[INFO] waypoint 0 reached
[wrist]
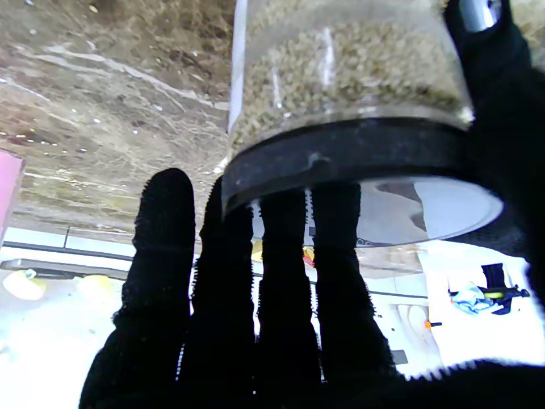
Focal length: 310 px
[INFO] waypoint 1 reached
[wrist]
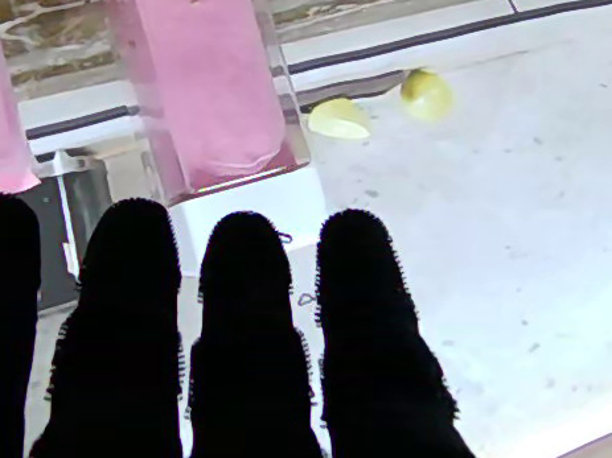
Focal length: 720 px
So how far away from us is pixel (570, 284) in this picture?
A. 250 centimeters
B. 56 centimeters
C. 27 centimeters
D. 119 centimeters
B
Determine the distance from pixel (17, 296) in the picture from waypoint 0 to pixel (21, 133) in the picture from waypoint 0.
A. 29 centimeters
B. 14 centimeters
A
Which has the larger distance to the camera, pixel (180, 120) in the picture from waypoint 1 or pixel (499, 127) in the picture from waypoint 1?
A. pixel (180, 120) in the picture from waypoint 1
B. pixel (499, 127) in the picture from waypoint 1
B
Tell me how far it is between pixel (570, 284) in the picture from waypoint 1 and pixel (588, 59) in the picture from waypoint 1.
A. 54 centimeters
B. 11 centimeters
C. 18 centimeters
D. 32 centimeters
C
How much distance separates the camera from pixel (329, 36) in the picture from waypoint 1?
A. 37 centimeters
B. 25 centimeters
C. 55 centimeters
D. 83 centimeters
C
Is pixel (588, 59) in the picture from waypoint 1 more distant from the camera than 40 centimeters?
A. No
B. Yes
B
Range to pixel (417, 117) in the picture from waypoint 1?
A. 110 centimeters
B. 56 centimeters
B
